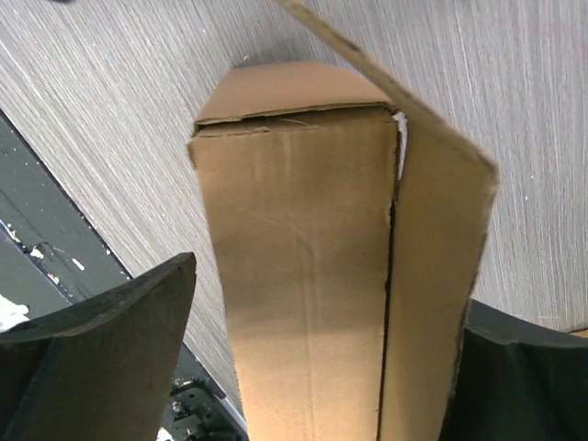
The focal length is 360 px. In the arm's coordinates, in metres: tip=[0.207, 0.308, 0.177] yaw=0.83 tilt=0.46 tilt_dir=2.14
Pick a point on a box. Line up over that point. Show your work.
Box: pixel (347, 259)
Where the gripper would land: (288, 263)
Error right in the image ≈ 0.017 m
Error up in the image ≈ 0.016 m
Image right, in the arm's axes = (cos(yaw), sin(yaw)) = (cos(0.83), sin(0.83)) = (0.675, 0.738)
Image up, in the arm's axes = (-sin(yaw), cos(yaw)) = (-0.738, 0.675)
Move = error right × image right + error up × image up = 0.017 × (0.675, 0.738) + 0.016 × (-0.738, 0.675) = (0.000, 0.023) m
New position = tip + move = (0.207, 0.308) + (0.000, 0.023) = (0.207, 0.331) m
Distance to move = √(0.000² + 0.023²) = 0.023 m
Already lined up (within 0.02 m)? 0.023 ≥ 0.02, so no
